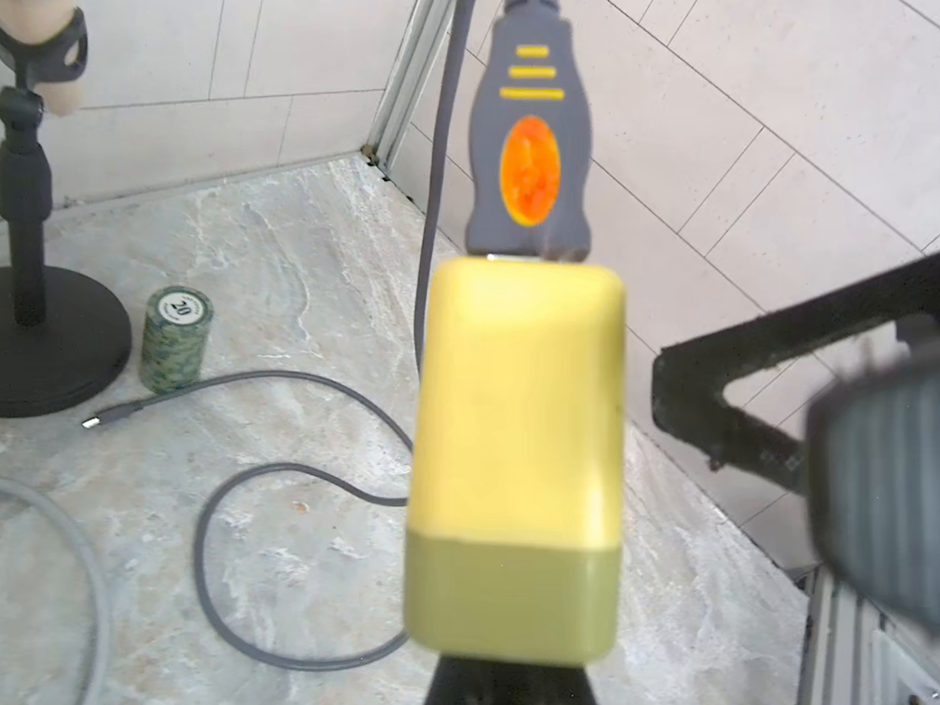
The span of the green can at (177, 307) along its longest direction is 72 mm.
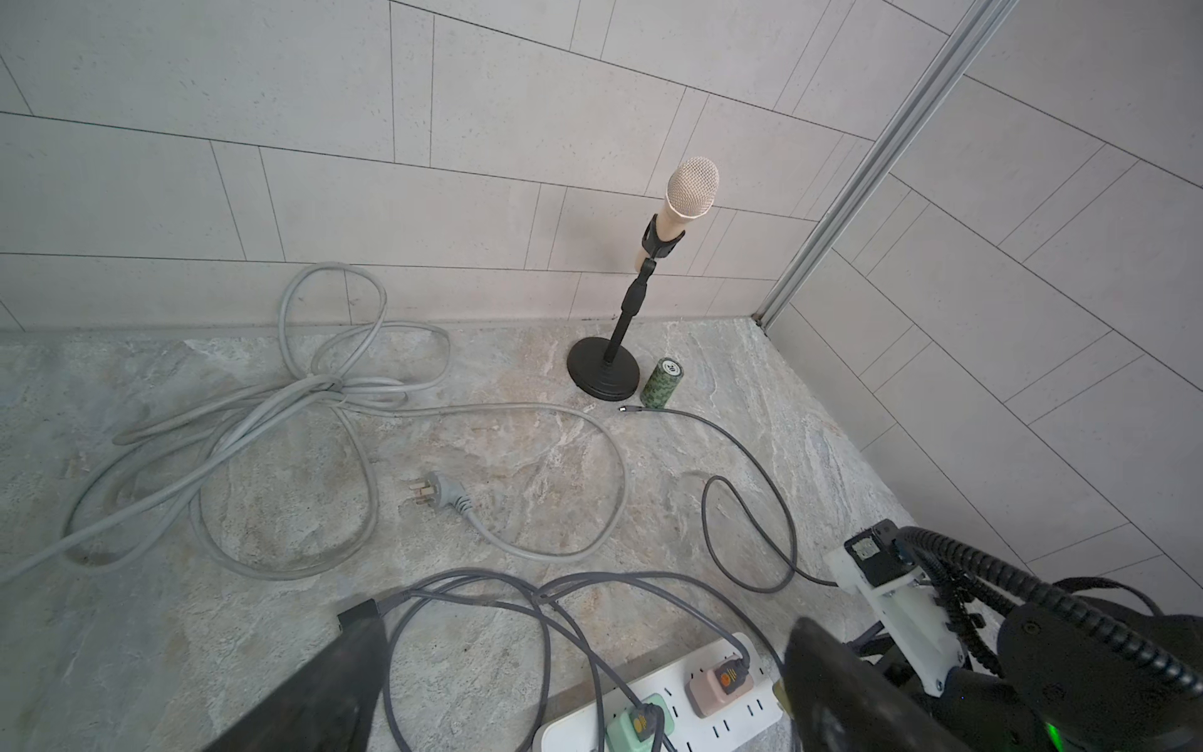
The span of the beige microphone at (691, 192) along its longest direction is 85 mm.
